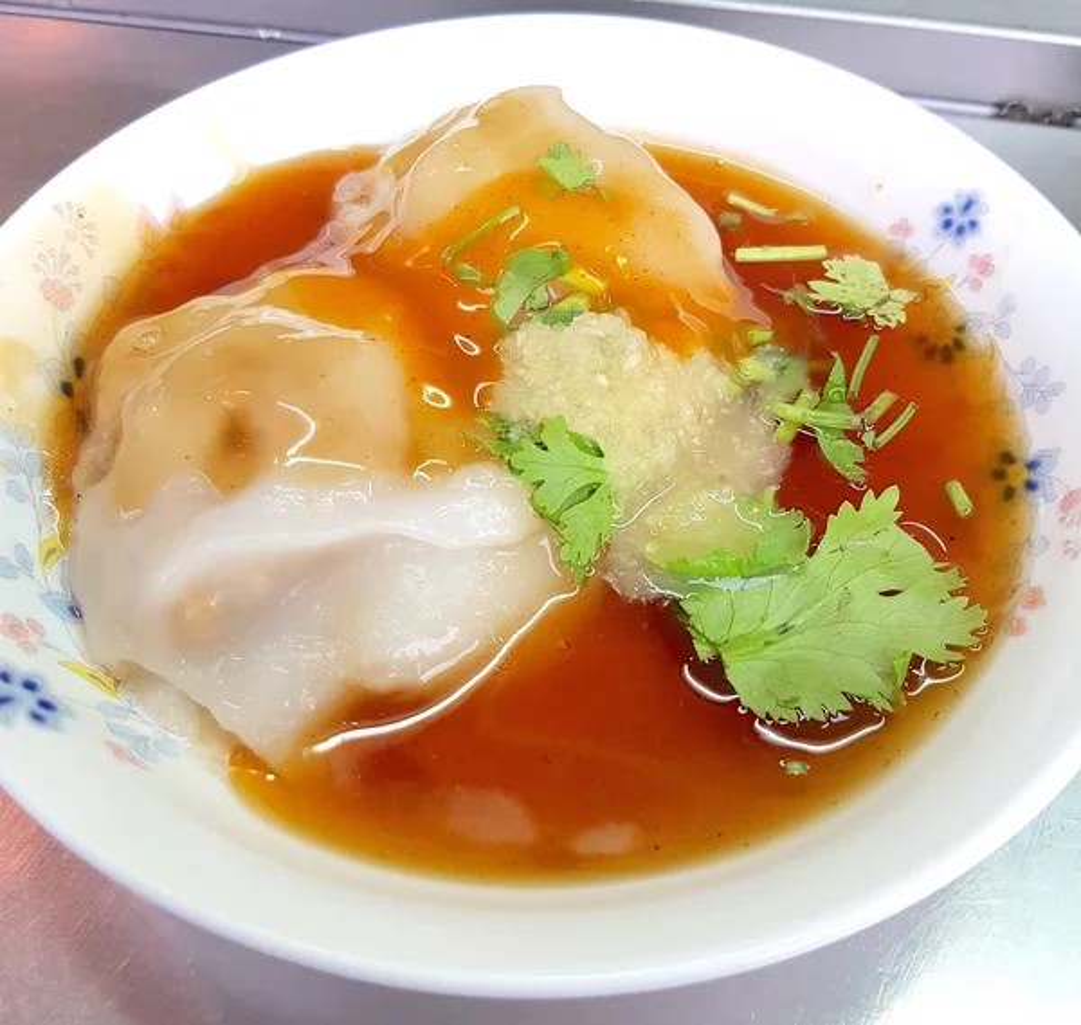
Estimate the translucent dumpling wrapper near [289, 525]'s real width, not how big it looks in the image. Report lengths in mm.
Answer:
61 mm
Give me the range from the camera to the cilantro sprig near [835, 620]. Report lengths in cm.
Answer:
19.7 cm
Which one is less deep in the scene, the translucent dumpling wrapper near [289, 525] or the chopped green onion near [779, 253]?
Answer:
The translucent dumpling wrapper
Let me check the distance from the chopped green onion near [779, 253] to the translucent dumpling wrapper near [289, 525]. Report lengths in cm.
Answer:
9.6 cm
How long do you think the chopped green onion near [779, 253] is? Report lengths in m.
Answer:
0.015 m
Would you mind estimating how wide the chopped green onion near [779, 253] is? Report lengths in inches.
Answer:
0.1 in
